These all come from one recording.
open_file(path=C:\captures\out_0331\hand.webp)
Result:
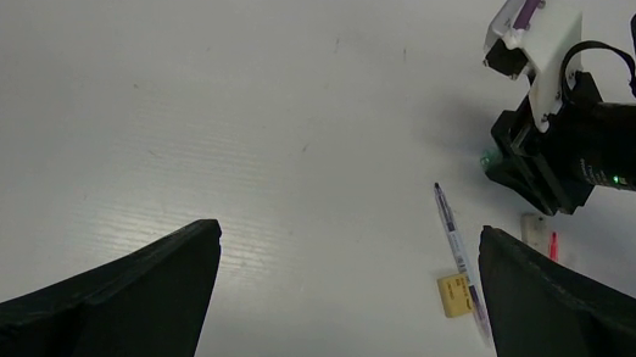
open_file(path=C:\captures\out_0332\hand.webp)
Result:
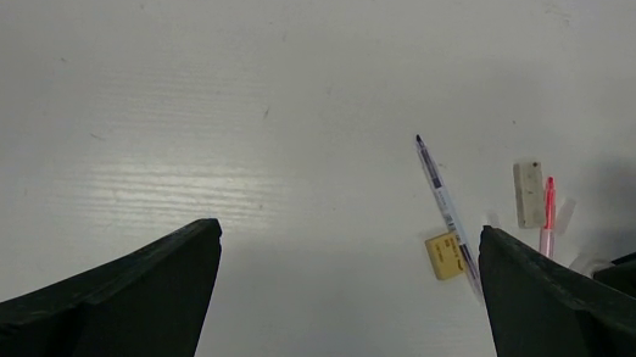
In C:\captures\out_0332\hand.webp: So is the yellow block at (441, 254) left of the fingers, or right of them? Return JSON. {"answer": "right"}
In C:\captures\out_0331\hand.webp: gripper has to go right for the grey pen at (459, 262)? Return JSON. {"answer": true}
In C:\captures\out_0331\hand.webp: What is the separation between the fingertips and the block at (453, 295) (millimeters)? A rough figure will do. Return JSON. {"answer_mm": 265}
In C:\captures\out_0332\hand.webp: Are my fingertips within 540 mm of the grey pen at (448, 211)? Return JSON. {"answer": true}
